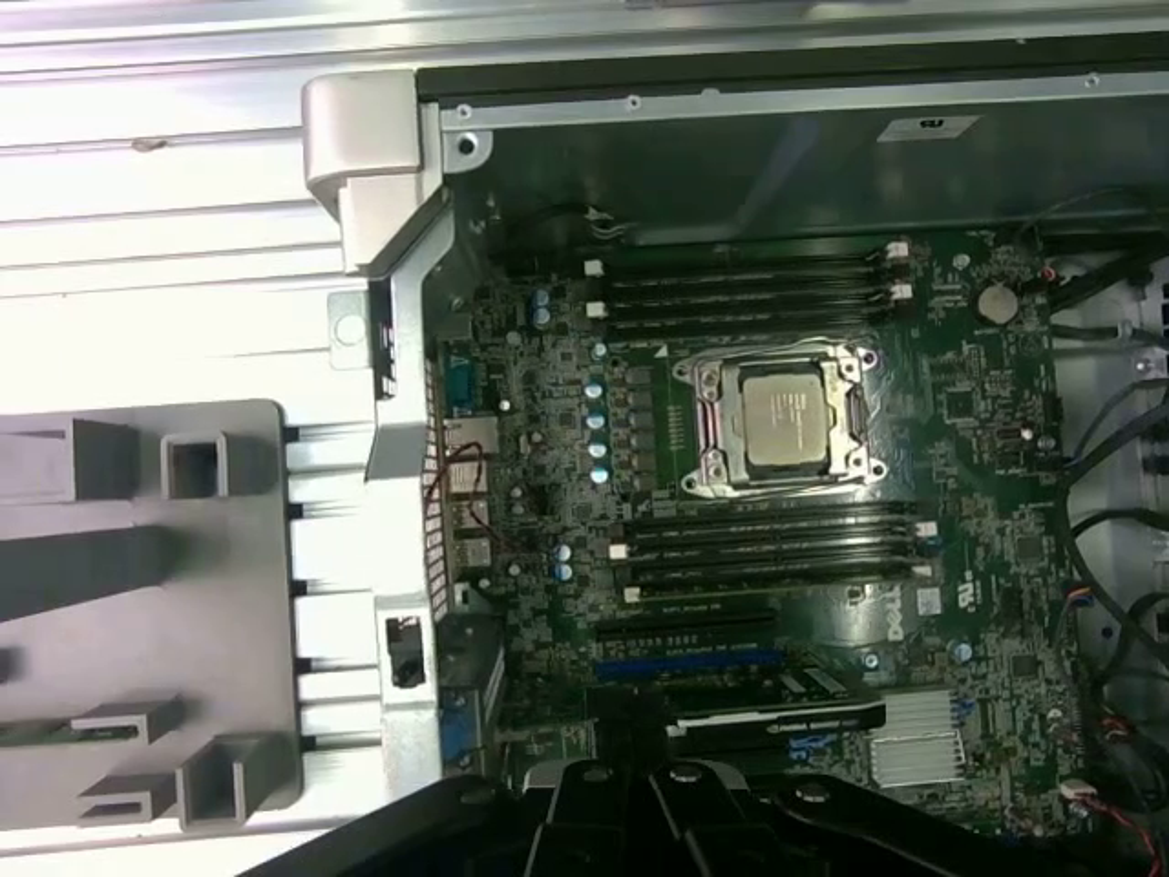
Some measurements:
[request] What does the grey slot block near 225,781 measure across in metres? Return JSON.
[reply] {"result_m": 0.054}
[request] How far away does the processor socket near 780,419 sit from the point where this was shot in metres? Return JSON.
[reply] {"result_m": 0.353}
[request] In this picture, how far from the camera is the grey slot block near 225,781 in metres? Return JSON.
[reply] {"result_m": 0.339}
